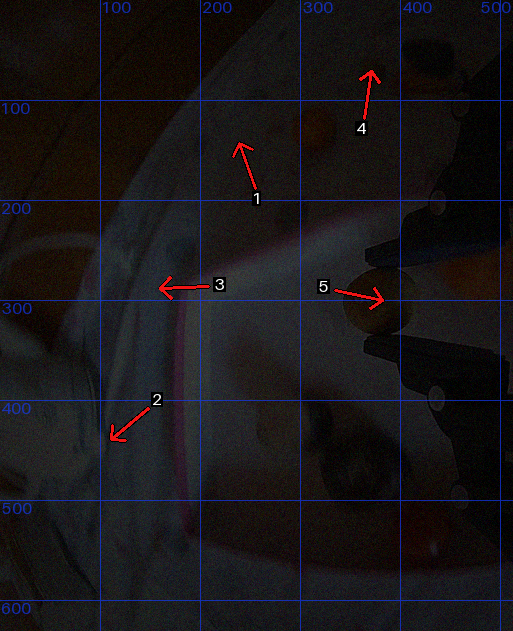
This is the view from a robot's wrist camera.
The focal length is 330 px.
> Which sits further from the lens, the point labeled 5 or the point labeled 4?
The point labeled 4
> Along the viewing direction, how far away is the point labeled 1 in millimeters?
Roughly 328mm
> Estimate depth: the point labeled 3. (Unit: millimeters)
Roughly 297mm
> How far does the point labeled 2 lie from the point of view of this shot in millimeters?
Roughly 307mm
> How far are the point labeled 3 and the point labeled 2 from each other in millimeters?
Roughly 169mm
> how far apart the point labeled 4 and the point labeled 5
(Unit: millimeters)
Roughly 267mm
